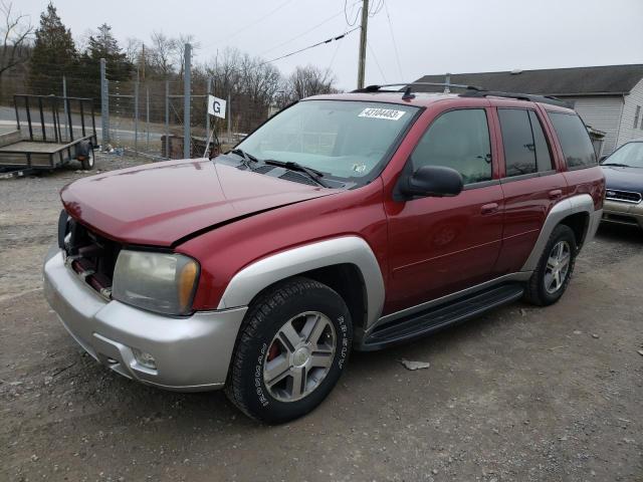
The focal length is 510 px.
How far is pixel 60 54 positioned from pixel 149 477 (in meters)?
25.7

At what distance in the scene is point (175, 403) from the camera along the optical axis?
9.70 ft

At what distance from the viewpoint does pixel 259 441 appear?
2.67m

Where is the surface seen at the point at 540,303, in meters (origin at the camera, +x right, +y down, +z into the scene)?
(2.07, 0.60, 4.82)

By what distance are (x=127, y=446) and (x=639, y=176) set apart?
27.5ft

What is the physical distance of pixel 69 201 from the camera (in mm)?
2887

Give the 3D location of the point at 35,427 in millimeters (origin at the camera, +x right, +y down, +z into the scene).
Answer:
(-1491, 972, 2646)

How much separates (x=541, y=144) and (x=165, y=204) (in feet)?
10.5

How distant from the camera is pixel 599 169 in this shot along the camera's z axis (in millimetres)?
5176

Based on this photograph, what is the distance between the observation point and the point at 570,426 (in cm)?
300

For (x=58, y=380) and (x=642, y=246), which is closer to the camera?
(x=58, y=380)

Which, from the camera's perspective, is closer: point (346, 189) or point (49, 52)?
point (346, 189)

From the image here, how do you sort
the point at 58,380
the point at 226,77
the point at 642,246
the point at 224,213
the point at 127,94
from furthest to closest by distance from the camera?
1. the point at 226,77
2. the point at 127,94
3. the point at 642,246
4. the point at 58,380
5. the point at 224,213

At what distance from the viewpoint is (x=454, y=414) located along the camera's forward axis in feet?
10.0

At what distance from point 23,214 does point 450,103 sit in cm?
650

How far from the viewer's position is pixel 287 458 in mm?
2555

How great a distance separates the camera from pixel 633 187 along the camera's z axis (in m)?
7.71

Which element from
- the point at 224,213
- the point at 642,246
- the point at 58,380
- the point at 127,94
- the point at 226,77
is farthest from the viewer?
the point at 226,77

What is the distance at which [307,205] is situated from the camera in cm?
267

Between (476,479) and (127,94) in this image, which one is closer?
(476,479)

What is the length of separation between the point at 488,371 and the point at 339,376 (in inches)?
49.7

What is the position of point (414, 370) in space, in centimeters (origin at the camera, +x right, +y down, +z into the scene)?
(65, 90, 353)

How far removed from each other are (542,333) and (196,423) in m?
3.00
